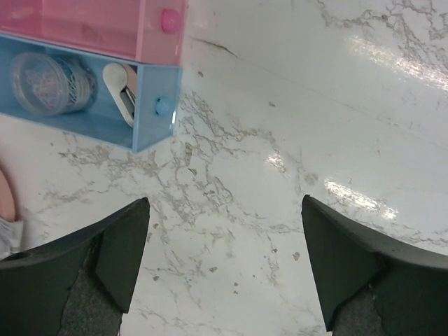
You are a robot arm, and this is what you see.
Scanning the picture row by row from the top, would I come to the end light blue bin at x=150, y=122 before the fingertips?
yes
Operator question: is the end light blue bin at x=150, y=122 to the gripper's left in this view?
yes
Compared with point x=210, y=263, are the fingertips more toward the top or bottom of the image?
top
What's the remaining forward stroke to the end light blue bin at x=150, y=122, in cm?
11
